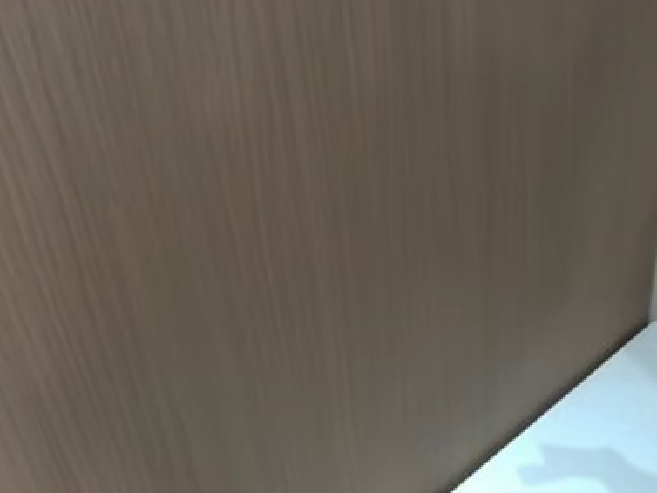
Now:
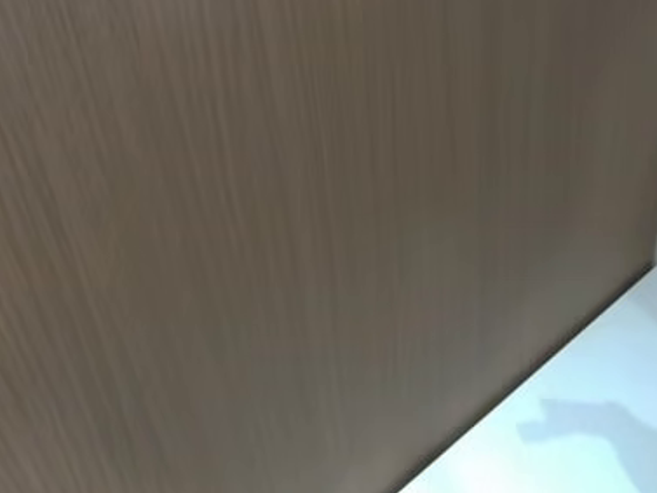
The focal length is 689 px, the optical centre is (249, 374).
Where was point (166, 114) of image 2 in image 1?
[211, 190]
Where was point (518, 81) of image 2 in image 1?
[513, 159]
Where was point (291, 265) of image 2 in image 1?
[313, 317]
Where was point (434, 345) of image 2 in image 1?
[440, 392]
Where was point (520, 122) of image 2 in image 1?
[516, 194]
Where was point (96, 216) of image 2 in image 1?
[151, 274]
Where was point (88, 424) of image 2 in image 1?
[135, 451]
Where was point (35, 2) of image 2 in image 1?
[113, 105]
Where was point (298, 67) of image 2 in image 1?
[321, 151]
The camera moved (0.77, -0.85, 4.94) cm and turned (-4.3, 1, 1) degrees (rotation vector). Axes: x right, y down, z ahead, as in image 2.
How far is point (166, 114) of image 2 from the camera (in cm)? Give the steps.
Same point in image 1: (211, 190)
Lens distortion: small
Corrected for the turn = (211, 190) rotated by (4.3, -1, -1) degrees = (194, 134)
Shift in x = 194 - 166 = 28 px
Pixels from centre = 194 - 249 = -55 px
Depth = (focal length · move right - pixels from centre · move ahead) / shift = (689 · 0.77 - (-55) · 4.94) / 28 = (530.53 - (-271.7)) / 28 = 802.23 / 28 = 28.7 cm
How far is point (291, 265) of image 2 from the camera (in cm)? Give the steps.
Same point in image 1: (313, 317)
Lens distortion: small
Corrected for the turn = (313, 317) rotated by (4.3, -1, -1) degrees = (300, 264)
Shift in x = 300 - 291 = 9 px, too small to triangulate
Depth by eye ≈ 36.3 cm
